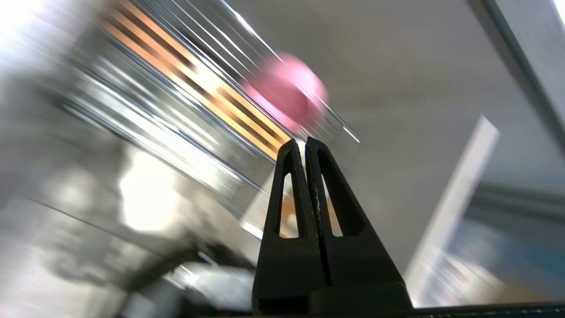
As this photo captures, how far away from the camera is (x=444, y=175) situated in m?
0.325

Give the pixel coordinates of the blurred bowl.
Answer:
[287, 93]
